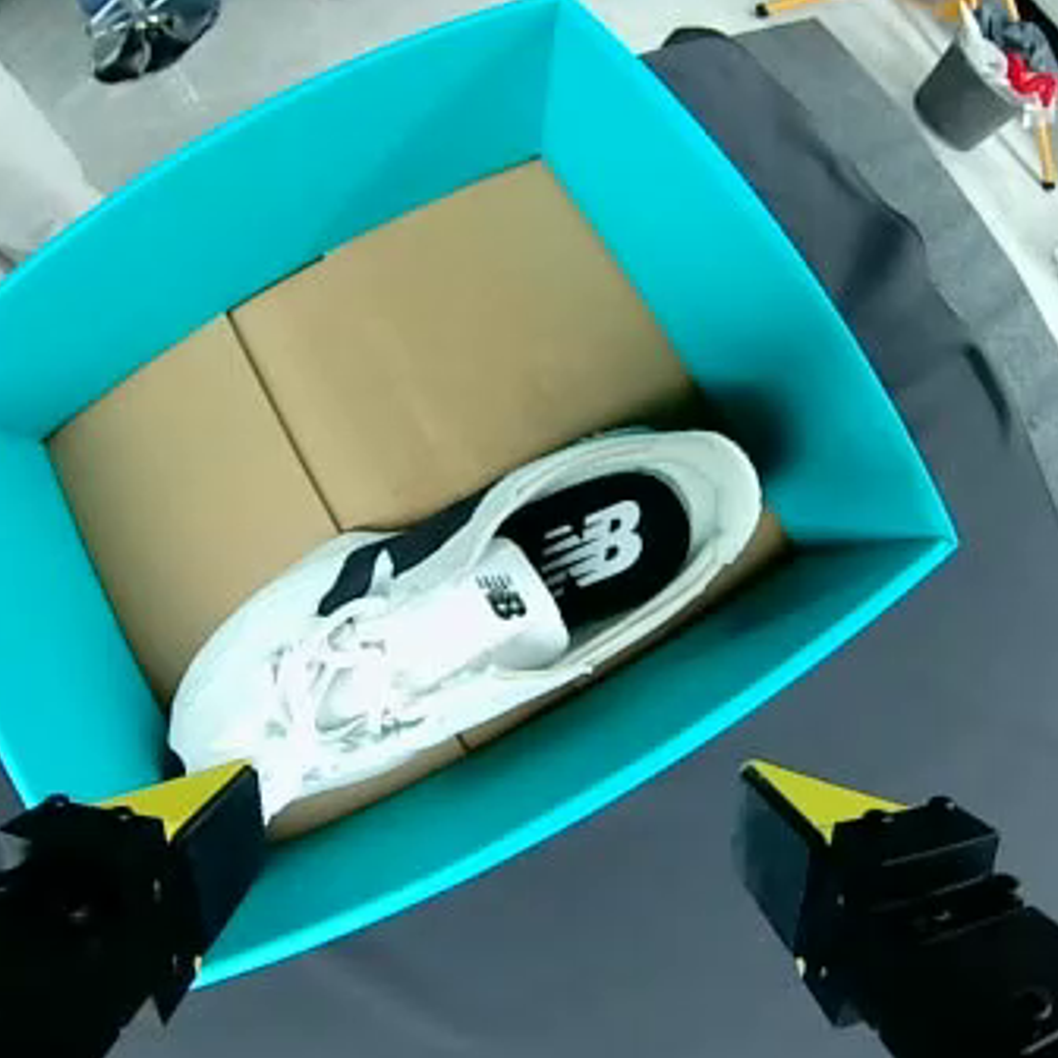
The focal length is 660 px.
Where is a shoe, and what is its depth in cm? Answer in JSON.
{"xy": [395, 640], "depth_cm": 25.4}
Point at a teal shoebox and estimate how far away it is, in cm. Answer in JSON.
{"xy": [527, 80], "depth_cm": 28.1}
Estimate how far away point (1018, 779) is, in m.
0.351
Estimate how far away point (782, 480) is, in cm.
32.6
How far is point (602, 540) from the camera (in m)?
0.298
